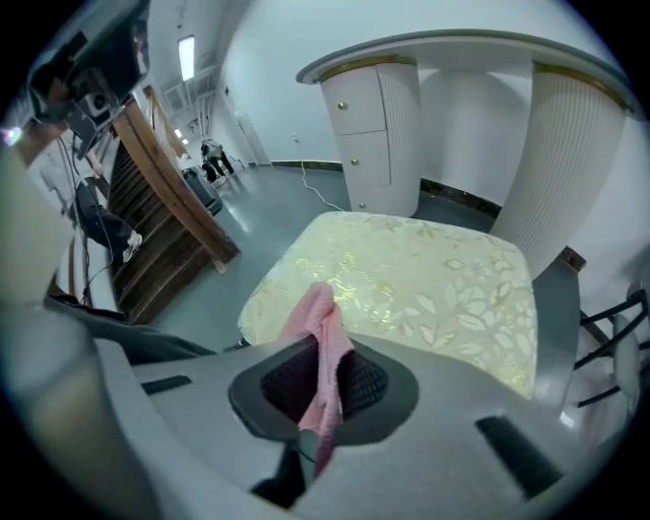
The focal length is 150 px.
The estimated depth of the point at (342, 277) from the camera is 17 cm.
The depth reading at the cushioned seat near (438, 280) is 14 cm.
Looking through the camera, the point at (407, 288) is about 14 cm away.
